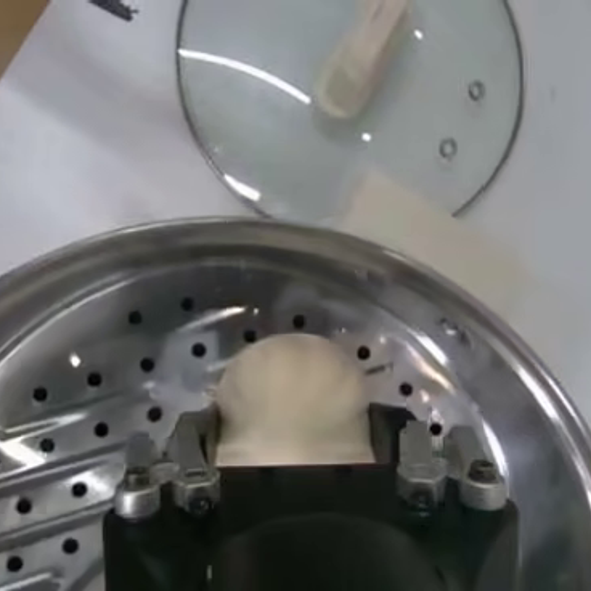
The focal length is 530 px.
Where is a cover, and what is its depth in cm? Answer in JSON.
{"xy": [246, 97], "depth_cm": 41.6}
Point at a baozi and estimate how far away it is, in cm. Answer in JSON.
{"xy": [286, 386], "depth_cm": 23.0}
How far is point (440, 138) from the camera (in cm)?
43.3
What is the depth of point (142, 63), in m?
0.412
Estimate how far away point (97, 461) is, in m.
0.266
